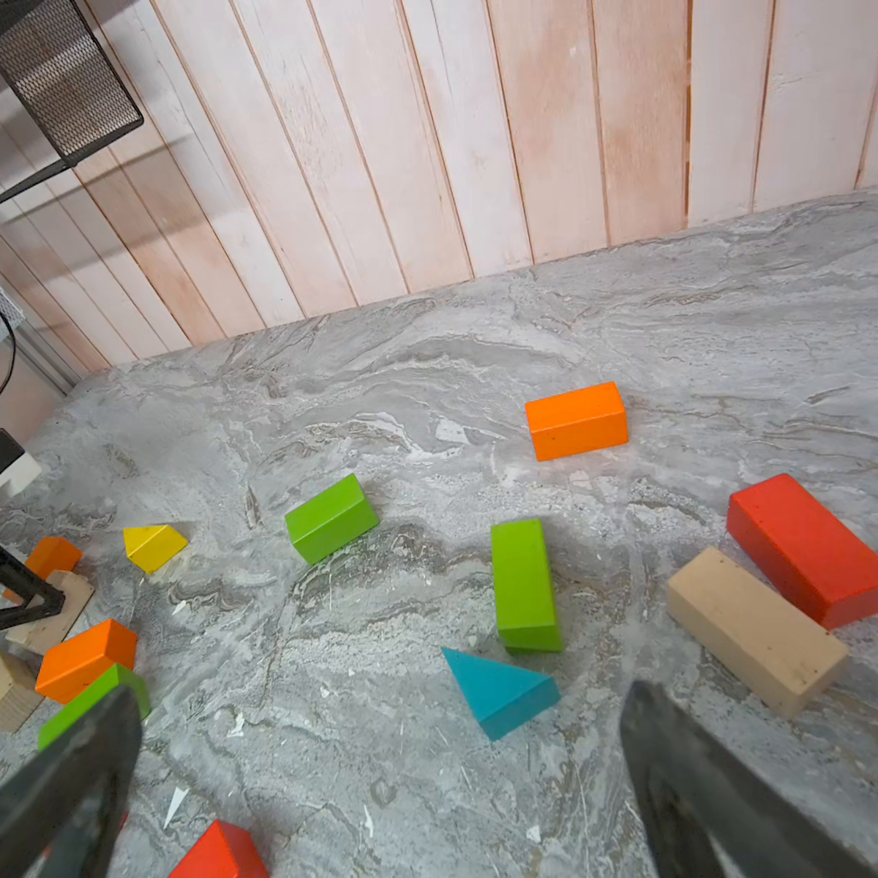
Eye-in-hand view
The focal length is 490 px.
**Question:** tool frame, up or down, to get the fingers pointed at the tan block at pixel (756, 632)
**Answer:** For pointing at the tan block at pixel (756, 632), the required vertical shift in gripper coordinates is down.

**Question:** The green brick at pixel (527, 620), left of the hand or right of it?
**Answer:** Pretty sure it's right.

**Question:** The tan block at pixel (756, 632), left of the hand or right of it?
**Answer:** Pretty sure it's right.

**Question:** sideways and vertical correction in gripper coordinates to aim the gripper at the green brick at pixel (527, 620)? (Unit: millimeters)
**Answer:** Go 71 millimeters to the right and 103 millimeters down.

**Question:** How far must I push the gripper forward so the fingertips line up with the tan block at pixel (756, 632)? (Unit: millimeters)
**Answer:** 88 millimeters from the fingertips.

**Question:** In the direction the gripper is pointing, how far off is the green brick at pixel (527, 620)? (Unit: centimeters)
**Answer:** 12.2 centimeters in the pointing direction.

